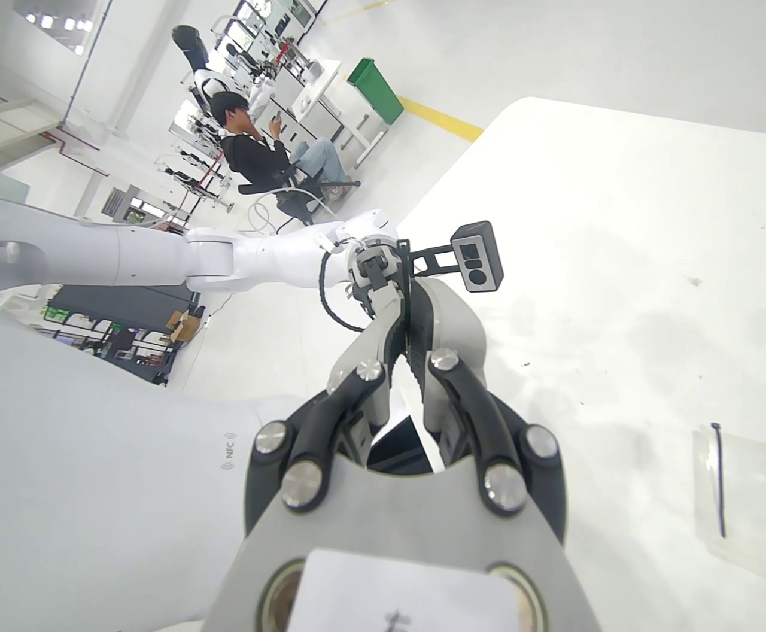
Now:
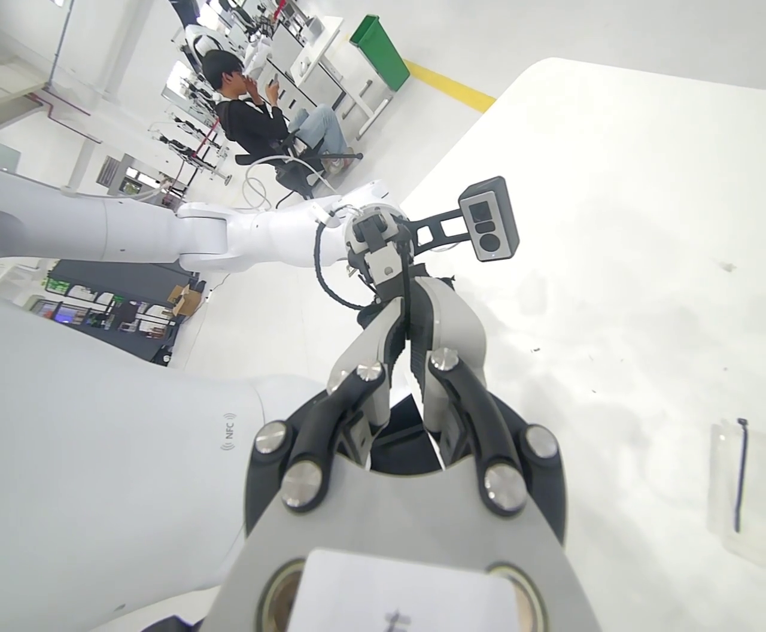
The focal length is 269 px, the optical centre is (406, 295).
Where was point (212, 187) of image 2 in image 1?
[214, 215]
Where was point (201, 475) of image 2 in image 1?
[202, 494]
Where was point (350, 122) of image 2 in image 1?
[348, 153]
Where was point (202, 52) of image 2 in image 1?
[210, 94]
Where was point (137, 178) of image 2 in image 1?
[142, 208]
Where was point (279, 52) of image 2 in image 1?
[281, 92]
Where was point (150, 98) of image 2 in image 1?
[157, 133]
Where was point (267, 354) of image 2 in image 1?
[265, 378]
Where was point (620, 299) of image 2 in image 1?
[601, 313]
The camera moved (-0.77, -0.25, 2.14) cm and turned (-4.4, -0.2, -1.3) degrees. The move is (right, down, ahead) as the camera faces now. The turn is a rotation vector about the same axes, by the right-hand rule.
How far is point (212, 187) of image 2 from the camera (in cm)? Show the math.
In image 1: (214, 215)
Lens distortion: small
Without the rotation = (214, 215) rotated by (4.4, 0.2, 1.3) degrees = (212, 188)
Shift in y = 188 - 187 = 1 px, too small to triangulate
Depth by eye: about 446.2 cm
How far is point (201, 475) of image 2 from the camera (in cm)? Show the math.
In image 1: (202, 494)
Lens distortion: small
Without the rotation = (202, 494) rotated by (4.4, 0.2, 1.3) degrees = (210, 459)
Shift in y = 459 - 475 = -16 px
Pixels from centre = 459 - 295 = 164 px
Depth = (focal length * move down - pixels from centre * move ahead) / shift = (269 * (-0.25) - 164 * 2.14) / (-16) = (-67.25 - 350.96) / (-16) = -418.21 / (-16) = 26.1 cm
